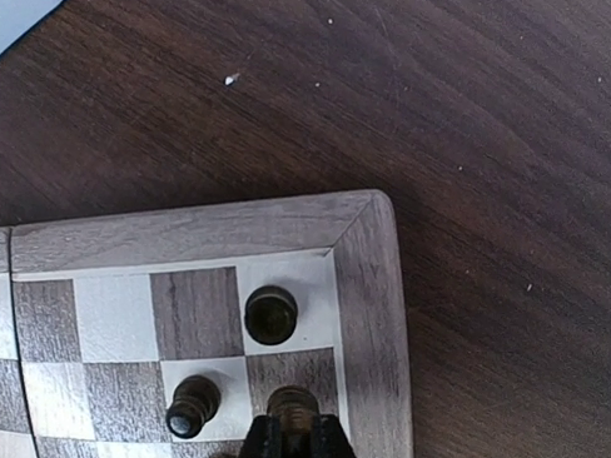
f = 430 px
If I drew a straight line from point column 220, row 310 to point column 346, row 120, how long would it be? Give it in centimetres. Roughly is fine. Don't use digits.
nine centimetres

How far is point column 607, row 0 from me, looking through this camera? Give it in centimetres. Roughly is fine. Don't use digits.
nineteen centimetres

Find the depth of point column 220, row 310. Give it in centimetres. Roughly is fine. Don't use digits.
fourteen centimetres

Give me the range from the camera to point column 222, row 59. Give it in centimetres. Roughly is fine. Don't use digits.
seventeen centimetres

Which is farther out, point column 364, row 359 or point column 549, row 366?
point column 549, row 366

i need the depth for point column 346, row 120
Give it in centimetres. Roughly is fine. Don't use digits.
seventeen centimetres

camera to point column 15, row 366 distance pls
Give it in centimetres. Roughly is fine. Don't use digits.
thirteen centimetres

